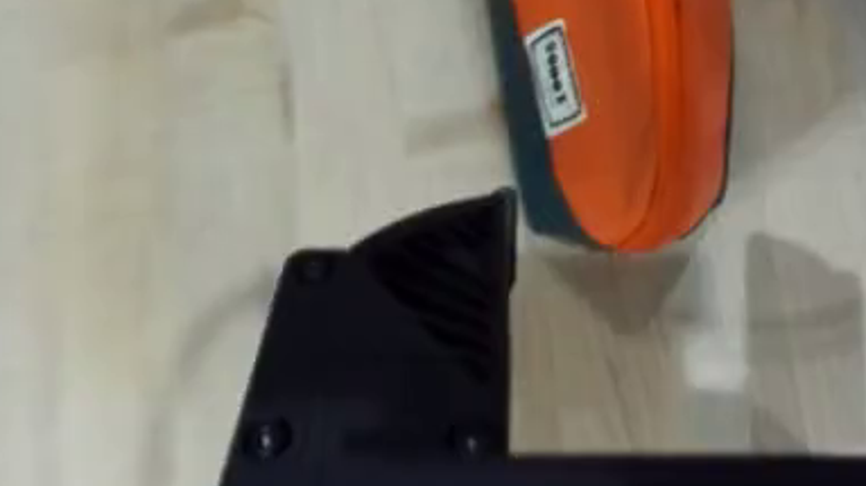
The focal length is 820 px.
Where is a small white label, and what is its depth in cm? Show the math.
Pixel: (559, 96)
Opposite edges: (543, 28), (567, 127)
Size in pixels = √((567 - 543)² + (127 - 28)²) = 102 px
Physical size ≈ 3.6 cm
Distance from the camera = focal length · physical size / size in pixels = 820 · 3.6 / 102 = 28.9 cm
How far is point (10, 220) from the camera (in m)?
0.322
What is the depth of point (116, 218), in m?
0.322
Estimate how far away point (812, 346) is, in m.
0.313
